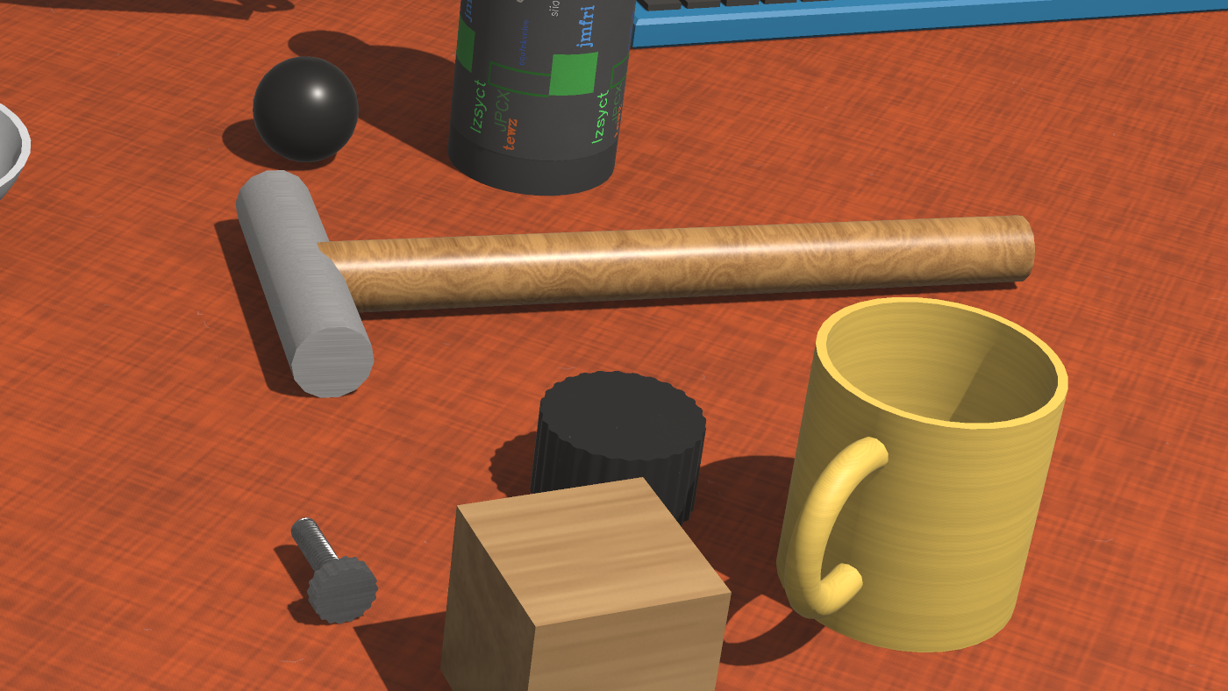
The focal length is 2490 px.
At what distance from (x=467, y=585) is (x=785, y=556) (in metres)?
0.119

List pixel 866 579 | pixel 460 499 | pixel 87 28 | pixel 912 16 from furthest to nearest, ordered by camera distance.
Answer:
pixel 912 16 > pixel 87 28 > pixel 460 499 > pixel 866 579

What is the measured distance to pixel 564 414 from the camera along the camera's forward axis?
0.757 metres

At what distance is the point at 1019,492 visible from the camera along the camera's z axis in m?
0.705

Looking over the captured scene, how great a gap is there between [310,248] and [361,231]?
72 mm

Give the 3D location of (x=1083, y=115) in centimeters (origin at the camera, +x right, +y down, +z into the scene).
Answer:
(20.2, -9.9, 107.1)

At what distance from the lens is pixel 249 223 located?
86.3cm

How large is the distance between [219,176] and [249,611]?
0.269m

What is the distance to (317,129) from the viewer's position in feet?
3.035

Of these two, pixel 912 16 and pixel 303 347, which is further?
pixel 912 16

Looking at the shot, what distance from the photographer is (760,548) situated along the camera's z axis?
759 millimetres

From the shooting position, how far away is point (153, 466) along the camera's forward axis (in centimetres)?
75.9

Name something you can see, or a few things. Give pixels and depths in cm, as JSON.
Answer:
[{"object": "mug", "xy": [918, 477], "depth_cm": 69.3}, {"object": "bolt", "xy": [333, 576], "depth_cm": 69.3}]

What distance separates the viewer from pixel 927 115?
105.2cm

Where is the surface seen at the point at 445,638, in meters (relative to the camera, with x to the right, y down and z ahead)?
(-0.046, 0.081, 0.684)

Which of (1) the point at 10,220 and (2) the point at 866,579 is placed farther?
(1) the point at 10,220

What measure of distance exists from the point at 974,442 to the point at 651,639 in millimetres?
113

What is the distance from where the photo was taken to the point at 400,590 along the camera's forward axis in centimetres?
72.0
